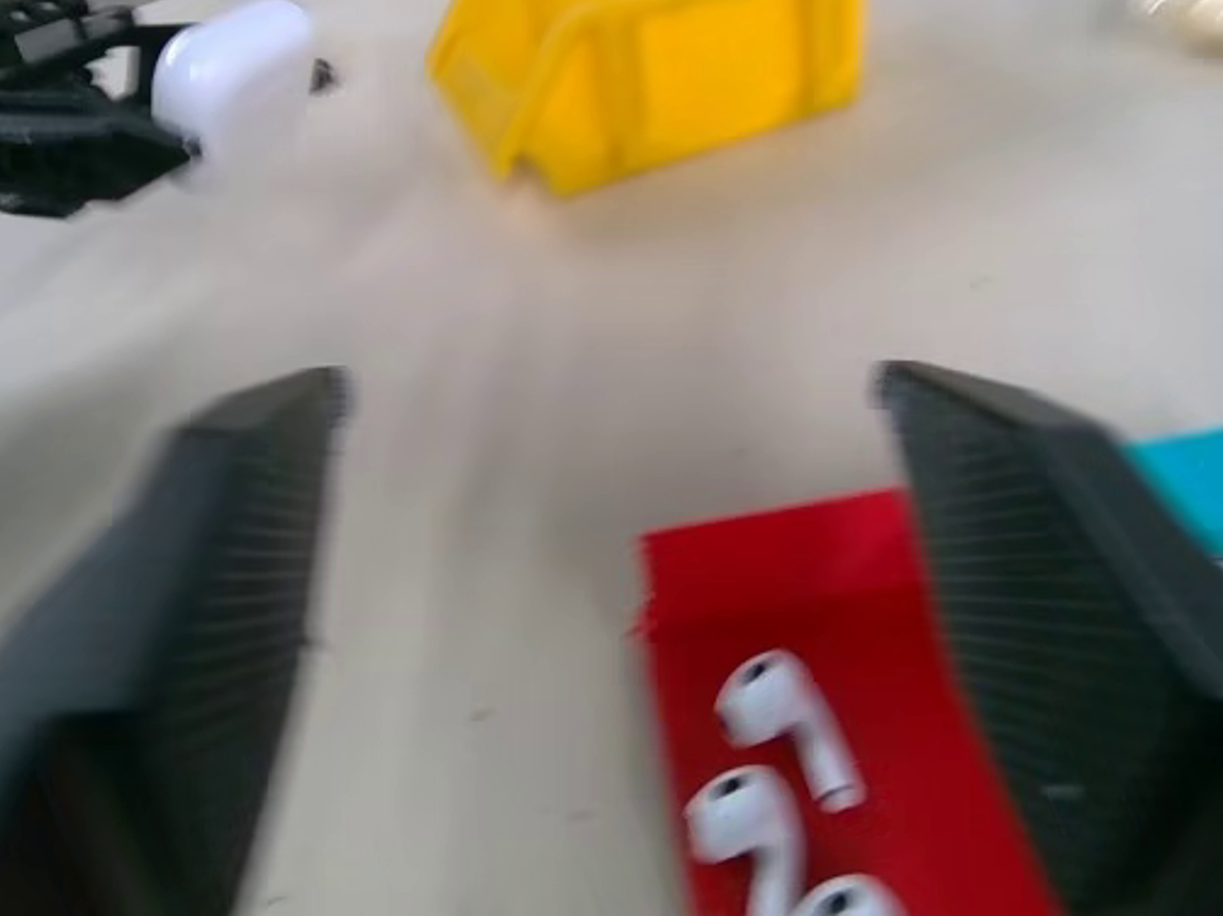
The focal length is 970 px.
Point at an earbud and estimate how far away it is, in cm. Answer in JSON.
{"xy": [744, 812], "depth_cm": 17.9}
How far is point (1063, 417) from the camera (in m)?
0.080
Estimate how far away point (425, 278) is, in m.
0.363
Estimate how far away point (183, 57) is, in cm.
24.9
